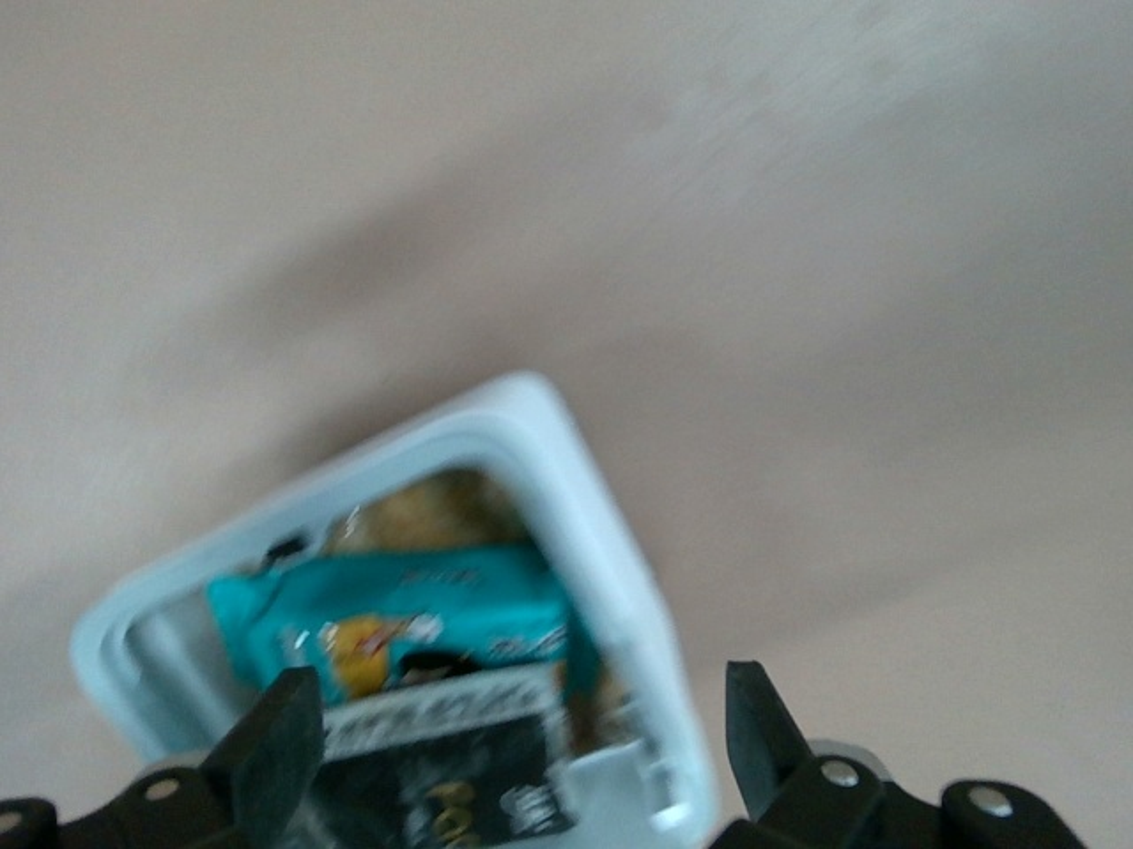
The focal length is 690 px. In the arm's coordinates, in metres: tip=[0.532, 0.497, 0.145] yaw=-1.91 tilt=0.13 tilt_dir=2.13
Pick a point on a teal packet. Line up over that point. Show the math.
Teal packet: at (379, 619)
Spot straight below the gripper: (542, 607)
Offset right in the image ≈ -0.047 m
Offset up in the image ≈ -0.004 m
Image right, in the arm's axes = (cos(yaw), sin(yaw)) = (cos(-1.91), sin(-1.91)) = (-0.333, -0.943)
Image up, in the arm's axes = (-sin(yaw), cos(yaw)) = (0.943, -0.333)
Move = offset right × image right + offset up × image up = -0.047 × (-0.333, -0.943) + (-0.004) × (0.943, -0.333) = (0.012, 0.046) m
Goal = tip + move = (0.532, 0.497) + (0.012, 0.046) = (0.544, 0.543) m
Distance to move = √(0.012² + 0.046²) = 0.048 m
Lined up to begin with (within 0.02 m)? 0.048 ≥ 0.02, so no
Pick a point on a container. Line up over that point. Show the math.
Container: at (147, 655)
Spot straight below the gripper: (542, 607)
Offset right in the image ≈ -0.124 m
Offset up in the image ≈ -0.019 m
Image right, in the arm's axes = (cos(yaw), sin(yaw)) = (cos(-1.91), sin(-1.91)) = (-0.333, -0.943)
Image up, in the arm's axes = (-sin(yaw), cos(yaw)) = (0.943, -0.333)
Move = offset right × image right + offset up × image up = -0.124 × (-0.333, -0.943) + (-0.019) × (0.943, -0.333) = (0.023, 0.123) m
Goal = tip + move = (0.532, 0.497) + (0.023, 0.123) = (0.555, 0.620) m
Distance to move = √(0.023² + 0.123²) = 0.125 m
Lined up to begin with (within 0.02 m)? 0.125 ≥ 0.02, so no
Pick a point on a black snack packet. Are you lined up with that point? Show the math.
Black snack packet: at (457, 764)
Spot straight below the gripper: (542, 607)
Offset right in the image ≈ -0.023 m
Offset up in the image ≈ -0.040 m
Image right, in the arm's axes = (cos(yaw), sin(yaw)) = (cos(-1.91), sin(-1.91)) = (-0.333, -0.943)
Image up, in the arm's axes = (-sin(yaw), cos(yaw)) = (0.943, -0.333)
Move = offset right × image right + offset up × image up = -0.023 × (-0.333, -0.943) + (-0.040) × (0.943, -0.333) = (-0.030, 0.035) m
Goal = tip + move = (0.532, 0.497) + (-0.030, 0.035) = (0.502, 0.532) m
Distance to move = √((-0.030)² + 0.035²) = 0.046 m
Lined up (within 0.02 m)? 0.046 ≥ 0.02, so no
